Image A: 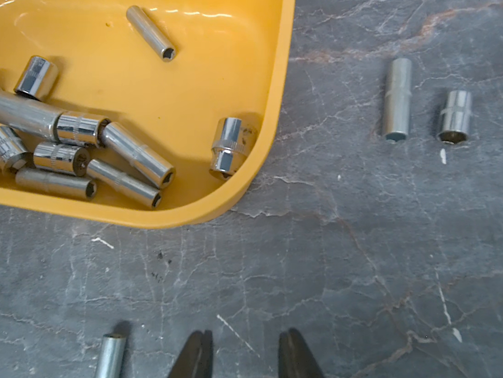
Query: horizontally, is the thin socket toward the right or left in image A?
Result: left
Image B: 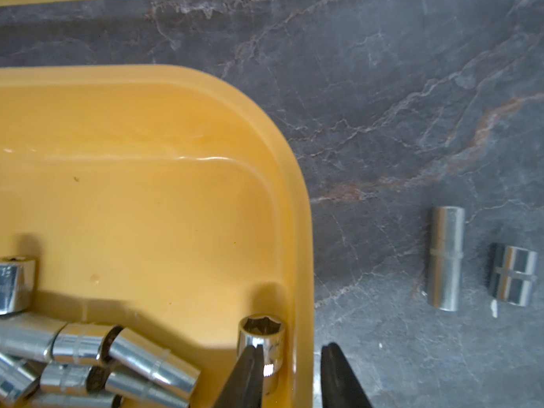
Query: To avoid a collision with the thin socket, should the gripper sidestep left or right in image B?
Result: left
